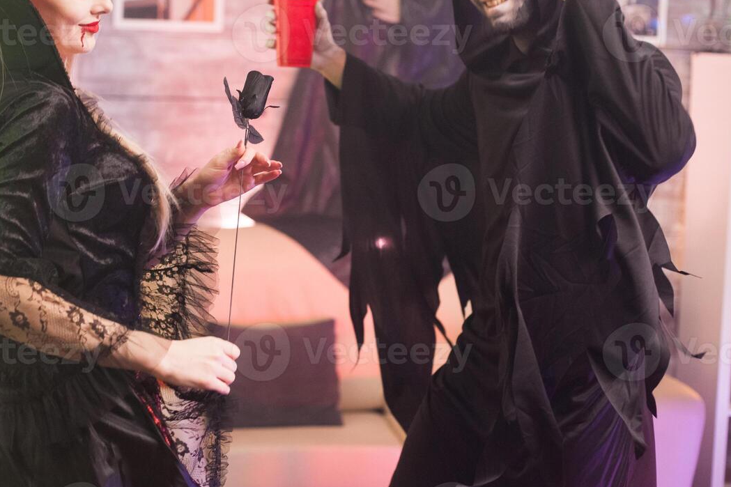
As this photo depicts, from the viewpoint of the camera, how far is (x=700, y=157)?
3.03 m

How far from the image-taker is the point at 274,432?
2683 millimetres

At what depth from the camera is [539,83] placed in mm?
1867

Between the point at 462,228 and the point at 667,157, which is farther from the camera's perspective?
the point at 462,228

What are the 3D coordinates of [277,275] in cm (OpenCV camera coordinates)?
(-31, 11, 291)

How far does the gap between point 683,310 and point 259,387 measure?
1.59 metres

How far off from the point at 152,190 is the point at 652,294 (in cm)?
110

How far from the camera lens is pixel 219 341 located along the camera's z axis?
4.48 feet

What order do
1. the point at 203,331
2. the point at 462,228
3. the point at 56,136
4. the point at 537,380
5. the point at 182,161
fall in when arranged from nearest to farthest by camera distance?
the point at 56,136 < the point at 203,331 < the point at 537,380 < the point at 462,228 < the point at 182,161

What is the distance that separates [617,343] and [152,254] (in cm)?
102

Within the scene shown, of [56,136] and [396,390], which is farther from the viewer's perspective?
[396,390]

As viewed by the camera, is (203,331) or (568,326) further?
(568,326)

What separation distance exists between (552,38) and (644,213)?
45 cm

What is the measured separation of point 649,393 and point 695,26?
183 cm

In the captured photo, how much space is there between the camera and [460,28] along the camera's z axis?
201cm

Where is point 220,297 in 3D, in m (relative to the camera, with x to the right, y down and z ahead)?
(-0.49, 0.18, 2.76)

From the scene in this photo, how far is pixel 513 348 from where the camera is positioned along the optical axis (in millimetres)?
1839

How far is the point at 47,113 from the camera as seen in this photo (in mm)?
1251

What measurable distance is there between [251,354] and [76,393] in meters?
1.44

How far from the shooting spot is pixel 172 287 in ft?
4.94

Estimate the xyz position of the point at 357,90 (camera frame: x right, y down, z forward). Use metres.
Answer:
(-0.02, -0.40, 2.15)

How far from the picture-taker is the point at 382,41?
2985 millimetres

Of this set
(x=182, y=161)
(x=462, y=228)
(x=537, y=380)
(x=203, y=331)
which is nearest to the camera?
(x=203, y=331)
